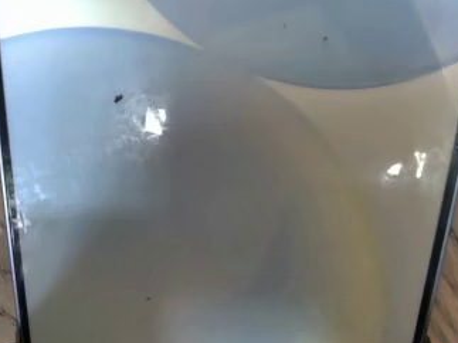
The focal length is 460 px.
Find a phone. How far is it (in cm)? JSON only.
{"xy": [234, 87], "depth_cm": 7.5}
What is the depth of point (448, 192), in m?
0.08
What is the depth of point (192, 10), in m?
0.07
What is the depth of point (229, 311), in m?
0.09
